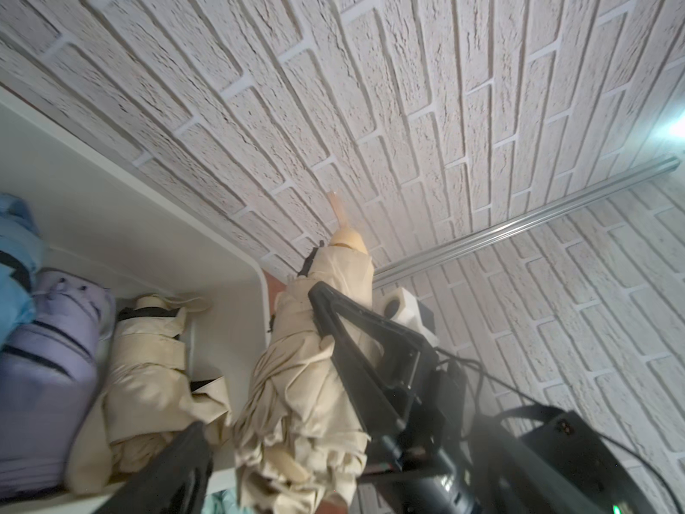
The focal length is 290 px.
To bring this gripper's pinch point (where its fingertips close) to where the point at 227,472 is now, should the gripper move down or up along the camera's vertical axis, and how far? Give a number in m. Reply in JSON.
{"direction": "down", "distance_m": 0.101}

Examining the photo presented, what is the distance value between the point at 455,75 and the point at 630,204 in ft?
1.841

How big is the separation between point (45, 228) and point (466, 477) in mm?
360

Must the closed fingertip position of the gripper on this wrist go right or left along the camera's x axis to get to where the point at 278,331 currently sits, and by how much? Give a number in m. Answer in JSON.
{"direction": "left", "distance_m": 0.040}

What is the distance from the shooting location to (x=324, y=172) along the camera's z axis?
55.1cm

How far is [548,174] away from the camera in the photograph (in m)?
0.650

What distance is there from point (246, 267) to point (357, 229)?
1.280 feet

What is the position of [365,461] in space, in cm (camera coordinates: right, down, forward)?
(1.3, 10.6, 15.6)

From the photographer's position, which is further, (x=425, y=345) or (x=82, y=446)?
(x=82, y=446)

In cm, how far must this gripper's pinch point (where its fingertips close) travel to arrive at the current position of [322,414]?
6.4

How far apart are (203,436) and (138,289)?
31.0 cm

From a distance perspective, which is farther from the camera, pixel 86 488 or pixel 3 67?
pixel 3 67

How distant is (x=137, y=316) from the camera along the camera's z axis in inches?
12.20

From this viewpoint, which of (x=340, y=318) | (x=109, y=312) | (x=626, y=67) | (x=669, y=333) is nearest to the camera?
(x=340, y=318)

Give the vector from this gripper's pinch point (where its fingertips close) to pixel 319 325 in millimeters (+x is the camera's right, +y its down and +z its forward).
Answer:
(-15, -14, 78)

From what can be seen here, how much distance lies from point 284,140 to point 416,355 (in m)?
0.414

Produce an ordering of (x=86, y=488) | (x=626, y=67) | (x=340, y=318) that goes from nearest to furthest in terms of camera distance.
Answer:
(x=340, y=318) < (x=86, y=488) < (x=626, y=67)

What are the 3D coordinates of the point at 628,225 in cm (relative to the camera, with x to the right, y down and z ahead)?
(65.1, -6.7, 65.0)

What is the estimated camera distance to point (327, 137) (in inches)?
19.47

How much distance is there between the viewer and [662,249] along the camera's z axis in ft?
1.984

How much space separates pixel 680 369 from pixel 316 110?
782 millimetres

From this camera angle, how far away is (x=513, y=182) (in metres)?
0.654

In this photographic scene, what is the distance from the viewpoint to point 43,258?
256 millimetres

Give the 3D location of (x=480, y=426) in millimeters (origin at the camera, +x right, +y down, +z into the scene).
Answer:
(43, 50, 88)

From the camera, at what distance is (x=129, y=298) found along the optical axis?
0.329 metres

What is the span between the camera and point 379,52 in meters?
0.408

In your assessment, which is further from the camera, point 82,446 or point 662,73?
point 662,73
